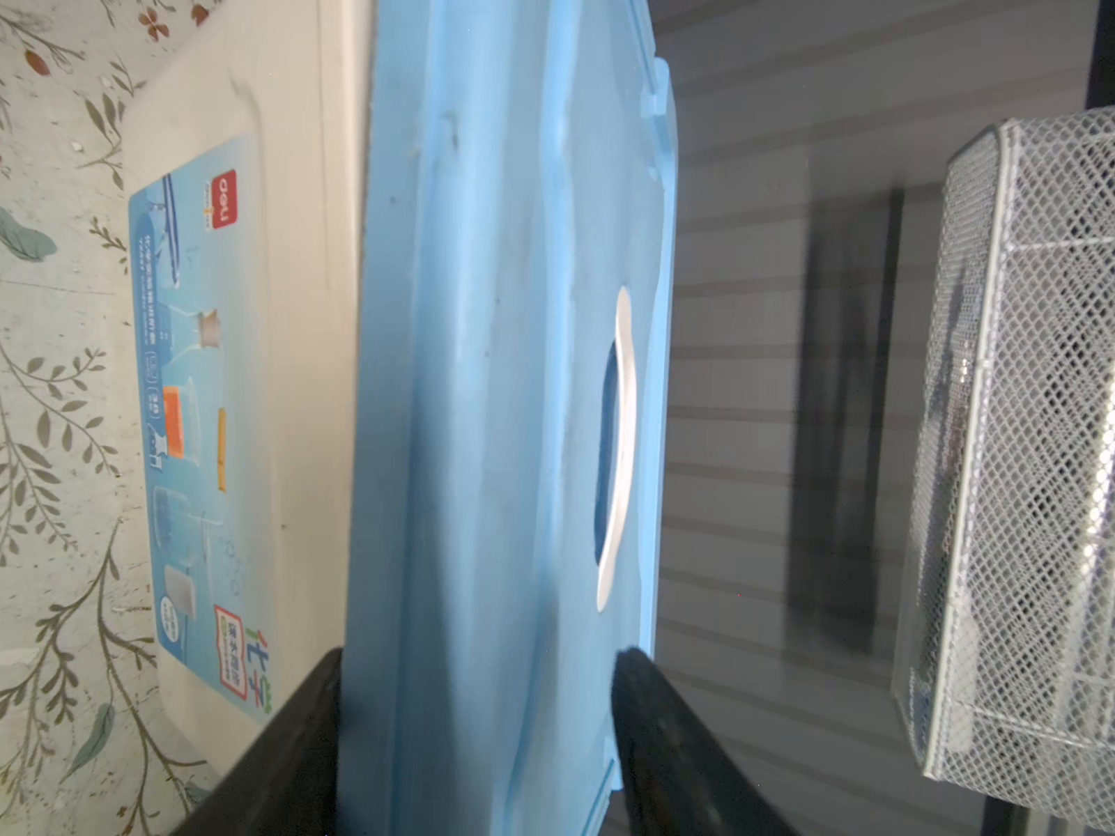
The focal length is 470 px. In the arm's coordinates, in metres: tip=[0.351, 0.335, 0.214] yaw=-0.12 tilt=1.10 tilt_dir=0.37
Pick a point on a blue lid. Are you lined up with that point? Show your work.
Blue lid: pixel (520, 213)
Spot straight below the gripper: (482, 674)
Gap right in the picture ≈ 0.003 m
Gap up in the picture ≈ 0.086 m
Picture right, in the arm's axes = (cos(yaw), sin(yaw)) = (cos(-0.12), sin(-0.12)) = (0.993, -0.120)
Picture up, in the arm's axes = (-sin(yaw), cos(yaw)) = (0.120, 0.993)
Move = gap right × picture right + gap up × picture up = 0.003 × (0.993, -0.120) + 0.086 × (0.120, 0.993) = (0.013, 0.085) m
Target = tip + move = (0.351, 0.335) + (0.013, 0.085) = (0.364, 0.420) m
Length of the move = √(0.013² + 0.085²) = 0.086 m
Lined up (within 0.02 m)? 0.086 ≥ 0.02, so no
